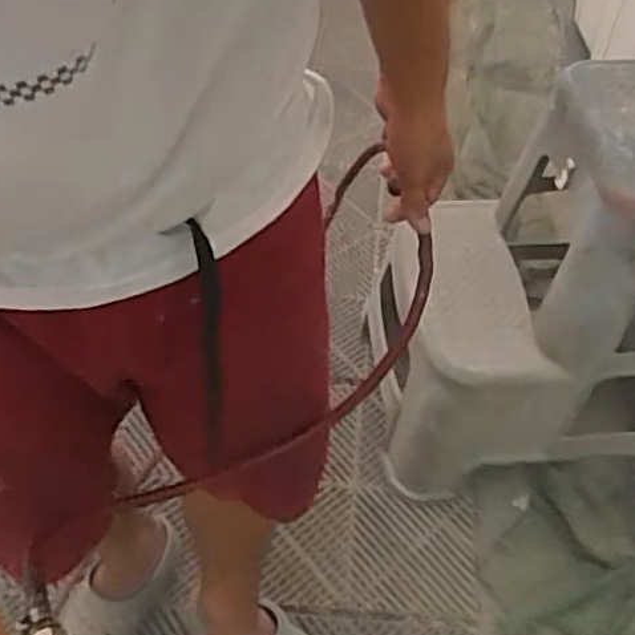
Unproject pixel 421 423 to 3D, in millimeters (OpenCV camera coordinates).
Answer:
(157, 158, 1205)

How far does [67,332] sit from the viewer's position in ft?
1.979

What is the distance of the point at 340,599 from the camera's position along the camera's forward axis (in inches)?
49.16

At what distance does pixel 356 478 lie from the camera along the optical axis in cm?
134.6

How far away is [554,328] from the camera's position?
1097 mm

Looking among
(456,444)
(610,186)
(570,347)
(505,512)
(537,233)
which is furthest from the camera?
(537,233)

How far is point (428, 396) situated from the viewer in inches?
45.77

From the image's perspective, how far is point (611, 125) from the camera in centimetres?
102.3

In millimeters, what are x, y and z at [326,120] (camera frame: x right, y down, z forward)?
(7, -155, 621)

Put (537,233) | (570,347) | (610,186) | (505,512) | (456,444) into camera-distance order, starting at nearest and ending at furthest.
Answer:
(610,186), (570,347), (456,444), (505,512), (537,233)

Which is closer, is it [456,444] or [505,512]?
[456,444]

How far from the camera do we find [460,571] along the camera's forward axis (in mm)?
1261

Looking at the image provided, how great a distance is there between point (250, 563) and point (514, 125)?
4.217 ft

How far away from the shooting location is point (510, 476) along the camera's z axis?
4.589 ft

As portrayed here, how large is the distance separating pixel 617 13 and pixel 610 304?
1.047m

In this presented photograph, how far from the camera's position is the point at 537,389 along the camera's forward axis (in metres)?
1.127

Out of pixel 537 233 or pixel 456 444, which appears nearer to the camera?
pixel 456 444

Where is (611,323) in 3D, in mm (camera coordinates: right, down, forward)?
(404, 8, 1076)

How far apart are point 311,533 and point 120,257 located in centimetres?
86.1

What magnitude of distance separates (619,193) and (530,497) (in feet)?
1.974

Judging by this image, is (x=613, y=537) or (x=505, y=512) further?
(x=505, y=512)

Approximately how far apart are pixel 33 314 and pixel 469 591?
890 millimetres

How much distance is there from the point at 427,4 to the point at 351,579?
0.935 meters
